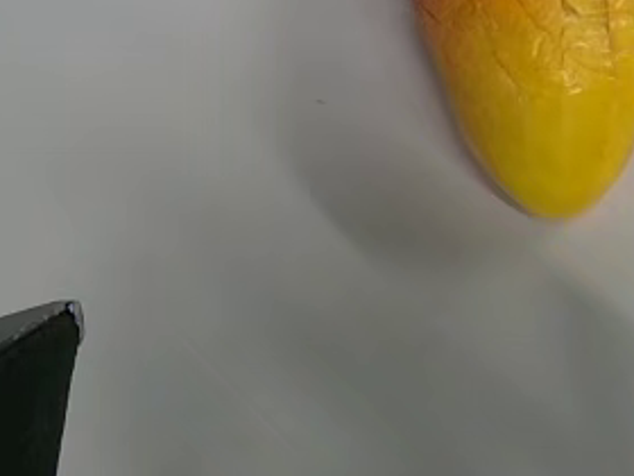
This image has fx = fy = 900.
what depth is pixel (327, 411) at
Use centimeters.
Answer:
~17.1 centimetres
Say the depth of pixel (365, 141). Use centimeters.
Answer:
~19.6 centimetres
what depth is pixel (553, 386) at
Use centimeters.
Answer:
~16.1 centimetres
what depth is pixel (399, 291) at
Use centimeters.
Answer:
~17.9 centimetres
